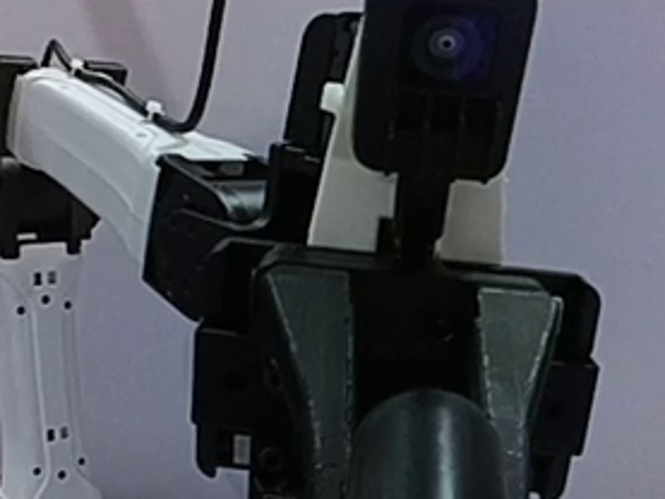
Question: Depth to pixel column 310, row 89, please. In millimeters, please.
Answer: 303 millimeters

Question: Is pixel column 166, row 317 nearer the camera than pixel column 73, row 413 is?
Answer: No

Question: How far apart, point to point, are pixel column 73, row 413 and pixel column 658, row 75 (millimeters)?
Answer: 519 millimeters

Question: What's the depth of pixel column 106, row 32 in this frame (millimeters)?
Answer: 691 millimeters

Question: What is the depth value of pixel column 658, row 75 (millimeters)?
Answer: 625 millimeters

